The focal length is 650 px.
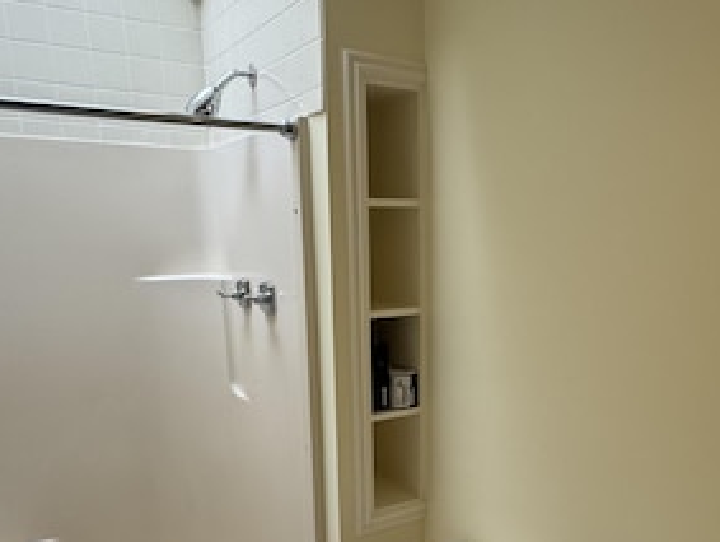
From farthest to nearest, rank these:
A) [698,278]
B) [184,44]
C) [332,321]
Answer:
[184,44]
[332,321]
[698,278]

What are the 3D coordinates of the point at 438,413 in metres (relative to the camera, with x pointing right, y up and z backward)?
(0.23, -0.41, -1.74)

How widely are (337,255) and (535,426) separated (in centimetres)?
64

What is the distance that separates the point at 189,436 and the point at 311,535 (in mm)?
861

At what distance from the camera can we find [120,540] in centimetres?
233

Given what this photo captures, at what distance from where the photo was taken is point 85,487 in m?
2.31

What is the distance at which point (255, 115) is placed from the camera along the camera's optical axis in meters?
2.08

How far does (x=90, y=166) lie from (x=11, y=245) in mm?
366

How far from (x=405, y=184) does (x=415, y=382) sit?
1.76 feet

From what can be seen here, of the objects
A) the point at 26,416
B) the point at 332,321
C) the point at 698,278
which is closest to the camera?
the point at 698,278

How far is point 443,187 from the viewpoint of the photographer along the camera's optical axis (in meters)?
1.69

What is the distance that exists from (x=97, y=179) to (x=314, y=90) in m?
1.06

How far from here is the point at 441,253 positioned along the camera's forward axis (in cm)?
171

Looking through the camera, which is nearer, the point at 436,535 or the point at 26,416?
the point at 436,535

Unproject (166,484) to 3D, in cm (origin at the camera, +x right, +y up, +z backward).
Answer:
(-73, -83, -243)

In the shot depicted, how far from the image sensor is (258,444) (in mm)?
2144

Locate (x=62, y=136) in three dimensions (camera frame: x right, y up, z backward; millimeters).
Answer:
(-1003, 421, -2482)

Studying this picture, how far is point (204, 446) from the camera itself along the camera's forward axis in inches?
96.4

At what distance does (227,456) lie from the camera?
7.80ft

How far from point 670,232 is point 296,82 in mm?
1039

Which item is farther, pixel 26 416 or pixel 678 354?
pixel 26 416

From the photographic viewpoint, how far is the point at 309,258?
5.72 feet

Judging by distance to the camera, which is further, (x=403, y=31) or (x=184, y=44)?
(x=184, y=44)
